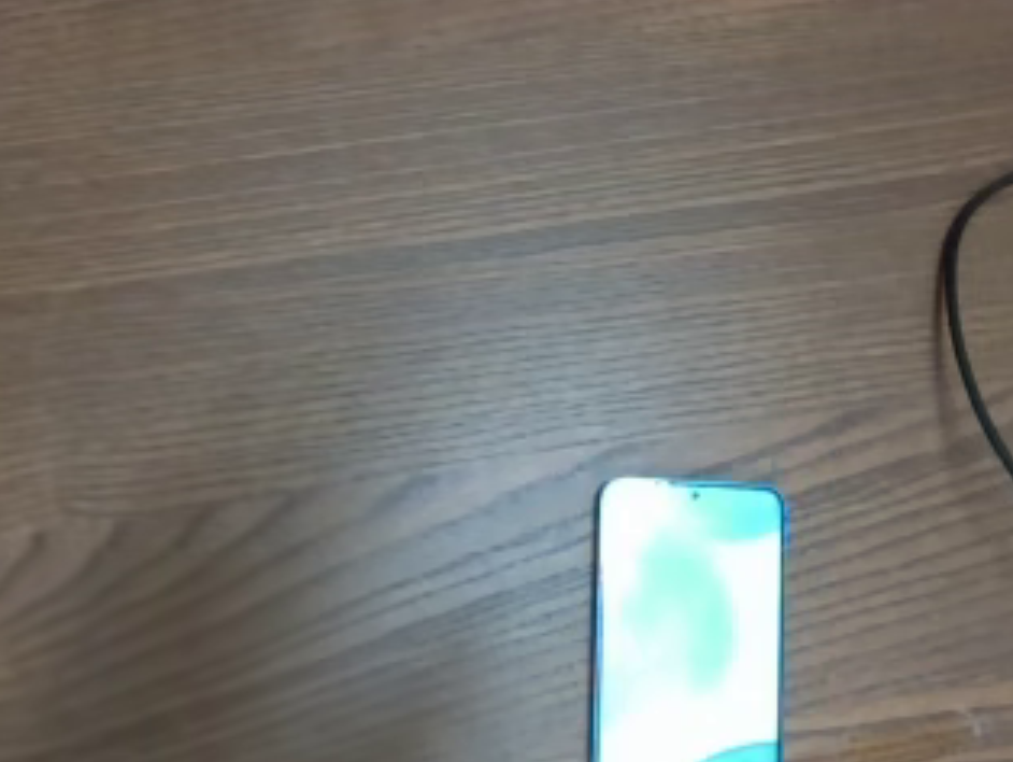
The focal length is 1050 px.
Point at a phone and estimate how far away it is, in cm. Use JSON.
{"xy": [688, 686], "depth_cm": 41.1}
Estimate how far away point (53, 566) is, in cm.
39.0
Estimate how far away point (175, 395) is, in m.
0.402
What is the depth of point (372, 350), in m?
0.414
